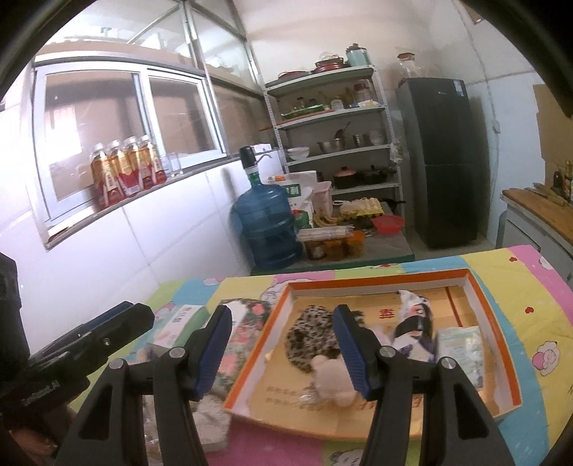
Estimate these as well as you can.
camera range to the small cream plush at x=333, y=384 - 17.4 cm
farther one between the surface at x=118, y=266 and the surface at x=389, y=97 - the surface at x=389, y=97
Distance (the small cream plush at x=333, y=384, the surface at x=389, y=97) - 230.9 cm
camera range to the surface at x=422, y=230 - 174.1 cm
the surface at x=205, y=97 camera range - 100.3 cm
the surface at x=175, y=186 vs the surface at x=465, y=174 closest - the surface at x=175, y=186
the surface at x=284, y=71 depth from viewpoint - 169.1 cm
